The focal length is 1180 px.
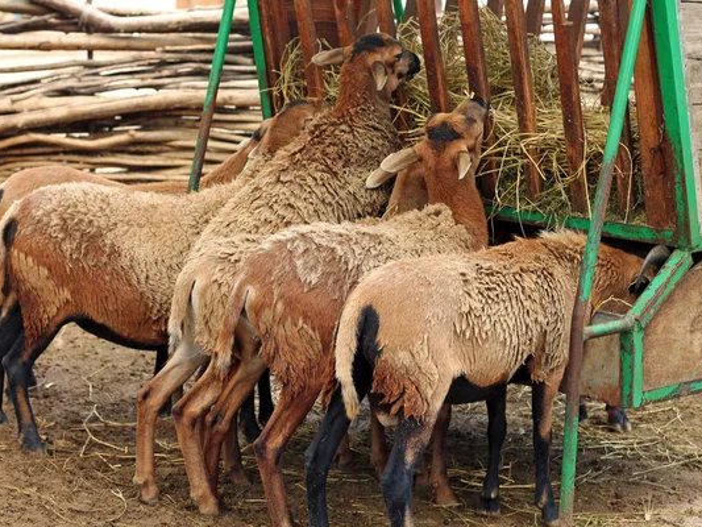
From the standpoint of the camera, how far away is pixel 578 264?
18.8 ft

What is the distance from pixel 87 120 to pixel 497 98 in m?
5.66

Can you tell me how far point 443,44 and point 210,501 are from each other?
10.6 feet

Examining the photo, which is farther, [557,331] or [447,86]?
[447,86]

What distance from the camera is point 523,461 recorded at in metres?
6.76

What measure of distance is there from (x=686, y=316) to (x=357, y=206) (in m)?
1.94

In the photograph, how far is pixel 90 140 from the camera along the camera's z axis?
11334 millimetres

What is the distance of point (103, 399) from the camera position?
7.84 meters

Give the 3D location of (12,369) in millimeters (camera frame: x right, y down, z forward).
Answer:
(-1936, 606, 6735)

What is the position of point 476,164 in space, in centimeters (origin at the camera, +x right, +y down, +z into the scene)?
(68, -54, 637)

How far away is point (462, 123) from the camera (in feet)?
20.4

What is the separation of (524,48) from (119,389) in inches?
148

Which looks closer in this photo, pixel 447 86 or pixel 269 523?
pixel 269 523

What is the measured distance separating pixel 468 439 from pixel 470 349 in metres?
2.17

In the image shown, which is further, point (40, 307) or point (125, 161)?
point (125, 161)

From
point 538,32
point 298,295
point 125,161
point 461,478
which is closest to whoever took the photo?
point 298,295

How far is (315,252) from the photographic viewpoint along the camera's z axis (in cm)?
554

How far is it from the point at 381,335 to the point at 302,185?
1.74 meters

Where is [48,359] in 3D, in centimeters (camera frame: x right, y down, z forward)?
(-225, 71, 875)

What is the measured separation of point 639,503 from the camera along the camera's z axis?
6033 millimetres

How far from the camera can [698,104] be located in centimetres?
559

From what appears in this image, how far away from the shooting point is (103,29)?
38.0 ft

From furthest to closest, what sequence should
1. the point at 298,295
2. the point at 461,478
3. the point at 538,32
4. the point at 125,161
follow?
the point at 125,161 > the point at 538,32 > the point at 461,478 > the point at 298,295
